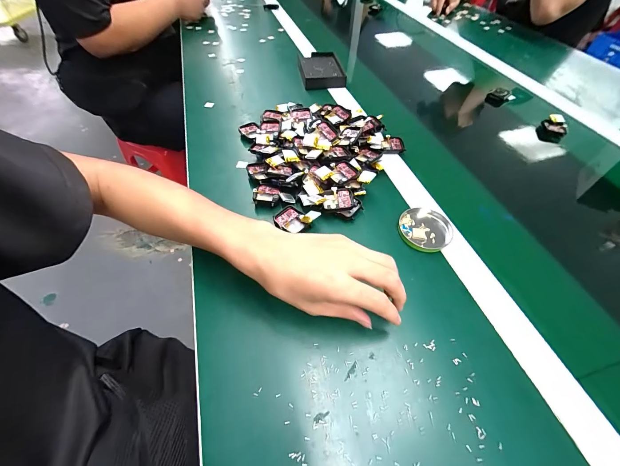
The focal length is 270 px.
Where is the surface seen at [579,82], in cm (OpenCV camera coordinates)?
(70.7, -39.5, 69.5)

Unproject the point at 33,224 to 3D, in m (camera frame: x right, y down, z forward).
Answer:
(-0.231, -0.007, 0.222)

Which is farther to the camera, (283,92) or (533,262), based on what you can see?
(283,92)

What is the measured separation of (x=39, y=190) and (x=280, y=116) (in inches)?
13.72

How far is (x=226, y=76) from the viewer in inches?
23.91

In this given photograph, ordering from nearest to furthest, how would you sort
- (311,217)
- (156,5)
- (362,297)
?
(362,297) → (311,217) → (156,5)

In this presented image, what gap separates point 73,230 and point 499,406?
41.9cm

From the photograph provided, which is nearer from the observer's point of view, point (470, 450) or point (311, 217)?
point (470, 450)

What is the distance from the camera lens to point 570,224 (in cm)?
77.0

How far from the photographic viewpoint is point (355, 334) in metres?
0.269

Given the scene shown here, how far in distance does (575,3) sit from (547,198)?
1.750 feet

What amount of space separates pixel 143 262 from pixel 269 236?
102.7cm

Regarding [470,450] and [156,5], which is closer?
[470,450]

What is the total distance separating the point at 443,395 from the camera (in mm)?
239

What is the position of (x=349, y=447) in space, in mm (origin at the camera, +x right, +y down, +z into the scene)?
(33, 176, 218)

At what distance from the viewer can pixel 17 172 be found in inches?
8.02

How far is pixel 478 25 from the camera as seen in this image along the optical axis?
2.948 feet

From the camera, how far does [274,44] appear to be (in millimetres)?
728

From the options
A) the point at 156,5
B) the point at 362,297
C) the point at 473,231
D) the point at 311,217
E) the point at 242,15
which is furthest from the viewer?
the point at 242,15

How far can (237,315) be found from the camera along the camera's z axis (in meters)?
0.272

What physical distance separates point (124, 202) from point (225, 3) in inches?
39.12

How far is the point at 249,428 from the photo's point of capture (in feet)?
0.739

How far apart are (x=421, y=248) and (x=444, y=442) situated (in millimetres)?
192
